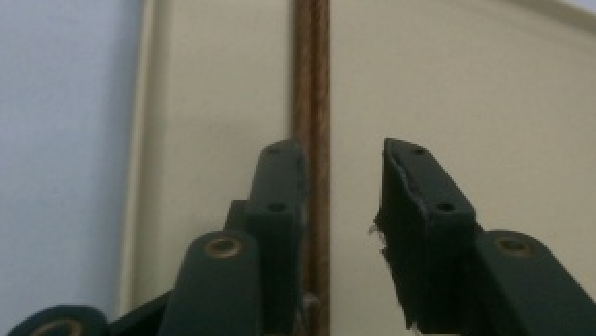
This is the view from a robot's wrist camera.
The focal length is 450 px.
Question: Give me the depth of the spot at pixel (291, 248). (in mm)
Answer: ~76mm

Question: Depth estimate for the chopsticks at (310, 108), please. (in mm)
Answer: ~151mm

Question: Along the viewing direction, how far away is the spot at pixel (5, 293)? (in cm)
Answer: ~10.2cm

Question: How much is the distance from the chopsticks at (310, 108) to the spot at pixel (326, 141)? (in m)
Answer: ~0.013m

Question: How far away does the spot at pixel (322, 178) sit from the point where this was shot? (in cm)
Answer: ~14.3cm

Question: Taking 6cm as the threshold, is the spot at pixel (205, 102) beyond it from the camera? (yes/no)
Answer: yes

